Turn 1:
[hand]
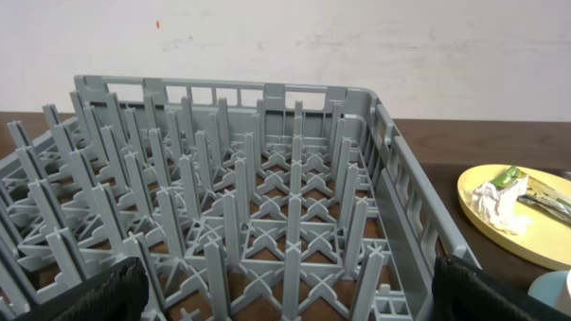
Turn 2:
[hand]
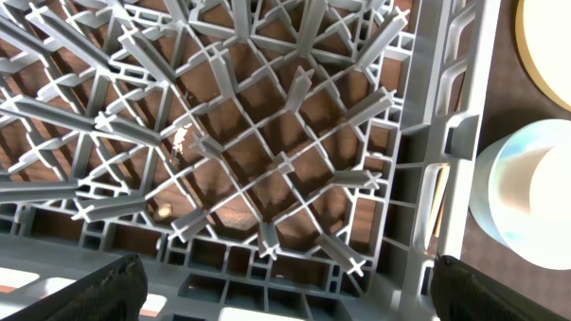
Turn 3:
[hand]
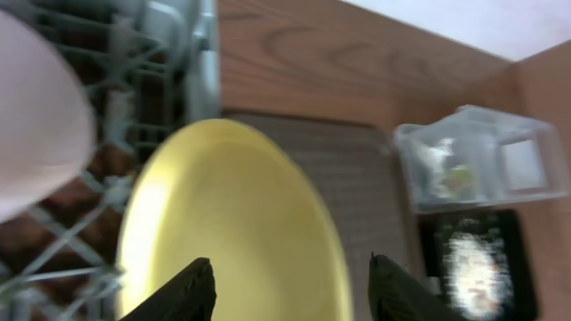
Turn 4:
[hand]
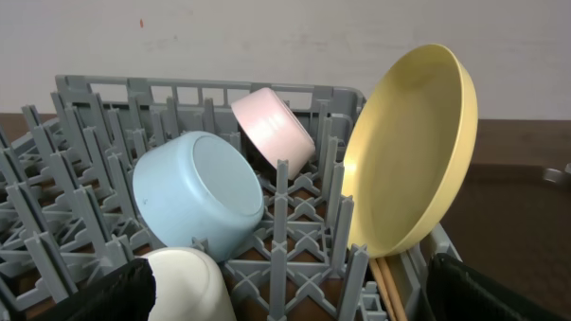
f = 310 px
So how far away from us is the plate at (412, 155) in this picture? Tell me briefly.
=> About 0.281 m from the camera.
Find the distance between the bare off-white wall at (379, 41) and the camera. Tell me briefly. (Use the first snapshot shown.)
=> Looks like 0.554 m.
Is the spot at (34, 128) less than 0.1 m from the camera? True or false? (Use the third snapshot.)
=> False.
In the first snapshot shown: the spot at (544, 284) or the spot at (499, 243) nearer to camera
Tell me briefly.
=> The nearer one is the spot at (544, 284).
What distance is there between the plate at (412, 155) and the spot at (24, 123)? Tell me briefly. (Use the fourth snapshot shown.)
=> They're about 0.647 m apart.
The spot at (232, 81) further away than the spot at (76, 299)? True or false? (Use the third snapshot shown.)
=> True.
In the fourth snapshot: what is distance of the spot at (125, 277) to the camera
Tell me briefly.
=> About 0.084 m from the camera.
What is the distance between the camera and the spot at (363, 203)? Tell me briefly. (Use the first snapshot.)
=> I'd say 0.244 m.
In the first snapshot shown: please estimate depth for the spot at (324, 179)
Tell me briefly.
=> Estimated at 0.408 m.
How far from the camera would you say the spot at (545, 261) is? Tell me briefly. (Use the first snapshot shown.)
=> About 0.298 m from the camera.
